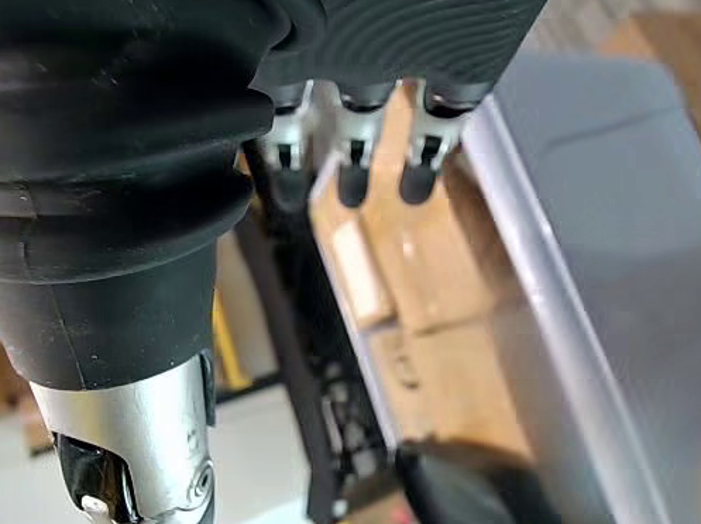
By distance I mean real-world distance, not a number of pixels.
(1) Determine the distance from the point at [301, 40] to the point at [27, 235].
Solution: 2.0 inches
(2) Give an estimate of the distance between the point at [272, 78] and the point at [591, 364].
Solution: 14.3 inches
(3) What's the 3D distance the point at [563, 317] to the point at [532, 307]?
Solution: 1.1 inches
